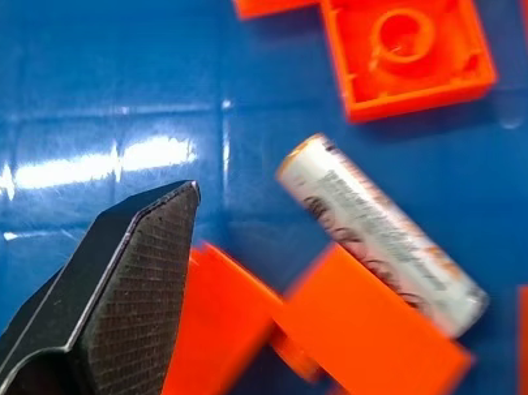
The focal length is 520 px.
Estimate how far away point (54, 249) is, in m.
0.123
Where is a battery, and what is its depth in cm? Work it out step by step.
Pixel: (322, 179)
Edges: (292, 151), (470, 325)
Size in the image = sqrt((470 - 292)^2 + (325 - 151)^2) = 249 px
Physical size: about 5.2 cm
Distance from the camera = focal length * physical size / size in the image = 520 * 5.2 / 249 = 10.9 cm
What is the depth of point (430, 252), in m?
0.109
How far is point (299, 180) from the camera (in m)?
0.116
